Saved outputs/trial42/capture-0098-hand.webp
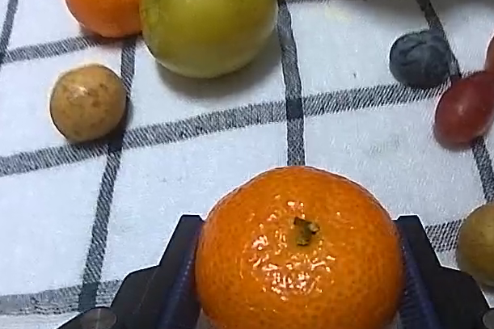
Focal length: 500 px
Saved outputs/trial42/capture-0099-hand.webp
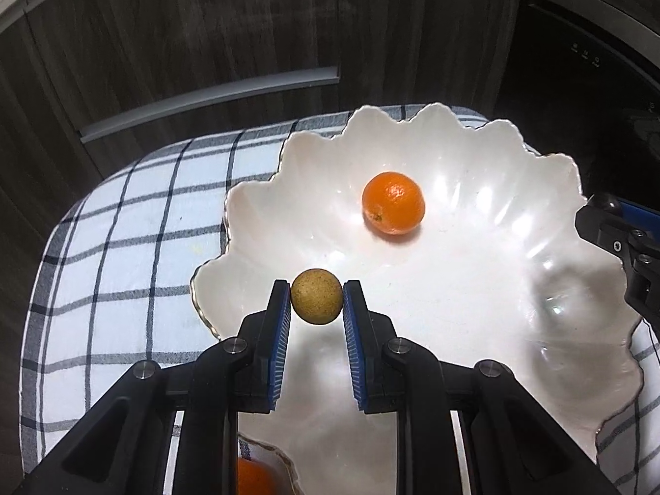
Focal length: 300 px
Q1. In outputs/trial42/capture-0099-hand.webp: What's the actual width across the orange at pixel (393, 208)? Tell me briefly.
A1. Something like 4.5 cm.

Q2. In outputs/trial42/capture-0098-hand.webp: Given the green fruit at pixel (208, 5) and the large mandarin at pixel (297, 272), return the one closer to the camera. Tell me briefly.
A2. The large mandarin is in front.

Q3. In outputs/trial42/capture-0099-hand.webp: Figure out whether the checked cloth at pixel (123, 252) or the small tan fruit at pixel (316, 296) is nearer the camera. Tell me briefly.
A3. The small tan fruit is the nearer one.

